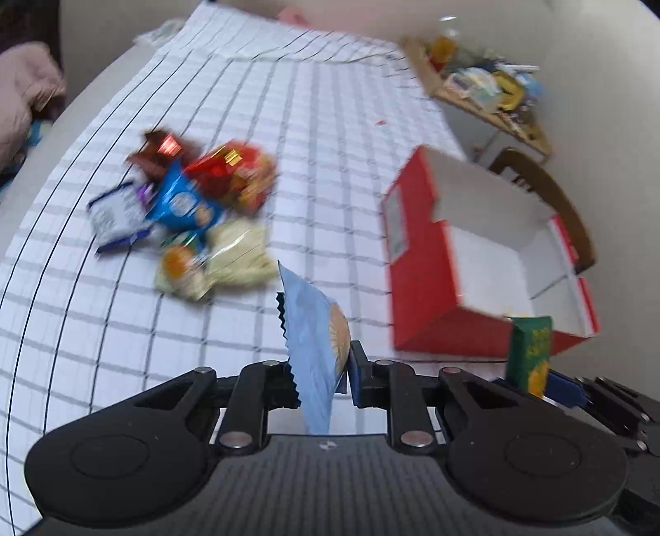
I'd like to know which is nearer the camera: the point at x=227, y=428 or the point at x=464, y=344.
=> the point at x=227, y=428
Give me the range from the camera to the point at x=328, y=165. Answer in millimetres.
=> 427 millimeters
Tell me the distance from the viewpoint to the point at x=169, y=362. Answer in millimetres.
=> 233 millimeters
Tell me how far into the scene the point at x=105, y=219 sits, measured from the camera. Answer in millimetres.
=> 254 millimeters
is the camera less than 200 millimeters away from the point at x=336, y=277
=> nope
Guess how far the point at x=77, y=408 is from the lens. Answer in millimetres.
=> 179 millimeters
